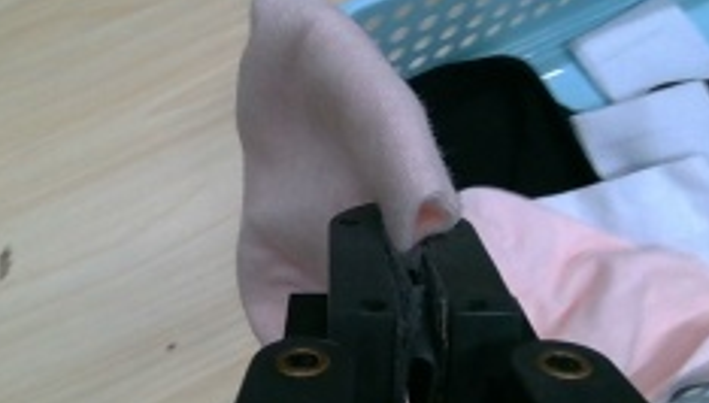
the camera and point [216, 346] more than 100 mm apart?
yes
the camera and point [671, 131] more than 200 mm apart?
yes
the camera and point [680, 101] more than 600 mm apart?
no
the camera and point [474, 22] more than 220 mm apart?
yes
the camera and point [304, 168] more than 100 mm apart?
yes
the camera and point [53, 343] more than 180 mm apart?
yes
